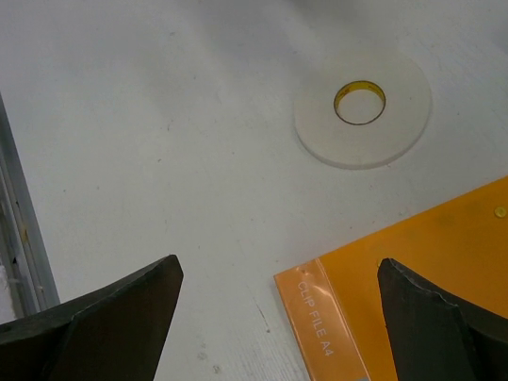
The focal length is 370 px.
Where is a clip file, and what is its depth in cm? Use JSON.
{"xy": [501, 268], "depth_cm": 24.0}
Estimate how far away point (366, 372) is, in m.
0.237
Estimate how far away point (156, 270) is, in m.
0.127
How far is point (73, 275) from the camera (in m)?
0.324
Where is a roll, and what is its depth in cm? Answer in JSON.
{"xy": [401, 112], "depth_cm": 29.3}
